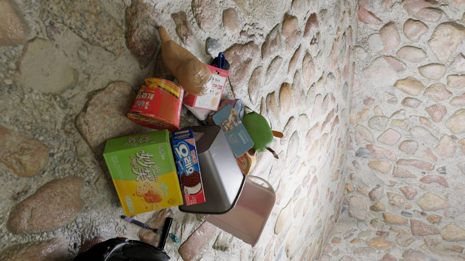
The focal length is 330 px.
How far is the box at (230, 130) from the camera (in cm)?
110.1
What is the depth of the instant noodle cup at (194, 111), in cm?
102.5
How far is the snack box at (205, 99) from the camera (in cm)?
97.5
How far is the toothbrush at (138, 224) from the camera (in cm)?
99.4
